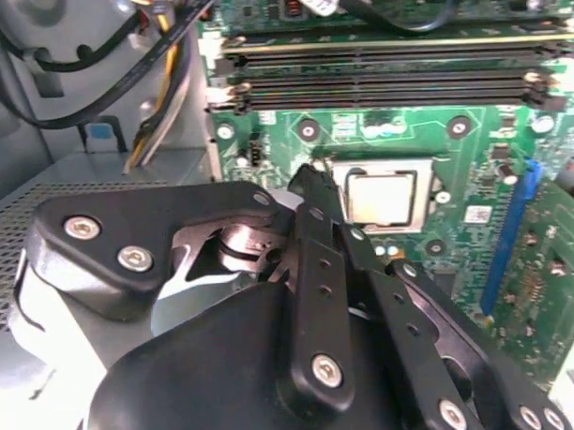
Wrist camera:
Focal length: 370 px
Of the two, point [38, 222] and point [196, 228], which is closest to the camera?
point [38, 222]

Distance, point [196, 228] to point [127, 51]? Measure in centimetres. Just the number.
14.7

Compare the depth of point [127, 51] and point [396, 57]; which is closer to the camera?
point [396, 57]

